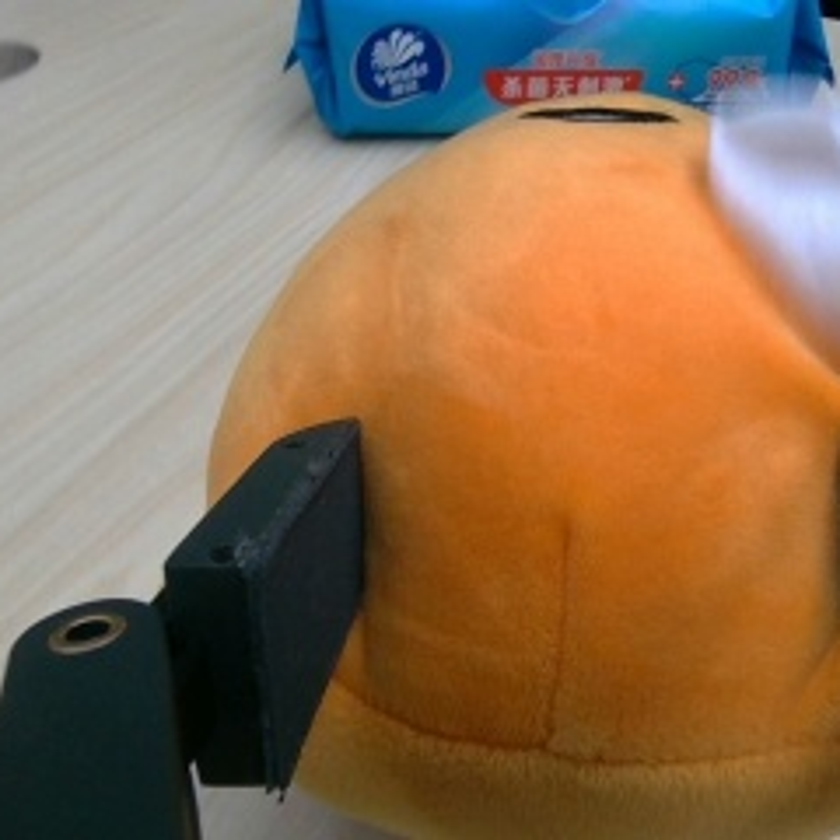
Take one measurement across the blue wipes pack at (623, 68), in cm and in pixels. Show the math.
Real span ≈ 20.5 cm
Endpoints: (306, 68), (827, 68)
Span in the image = 827 − 306 = 521 px
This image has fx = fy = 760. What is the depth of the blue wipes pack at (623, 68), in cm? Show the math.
Distance = focal length × real span ÷ span in the image = 760 × 20.5 ÷ 521 = 29.9 cm
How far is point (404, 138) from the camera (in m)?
0.31
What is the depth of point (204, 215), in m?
0.27
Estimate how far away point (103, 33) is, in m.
0.37
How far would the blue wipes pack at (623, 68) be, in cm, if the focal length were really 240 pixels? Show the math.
Distance = focal length × real span ÷ span in the image = 240 × 20.5 ÷ 521 = 9.4 cm
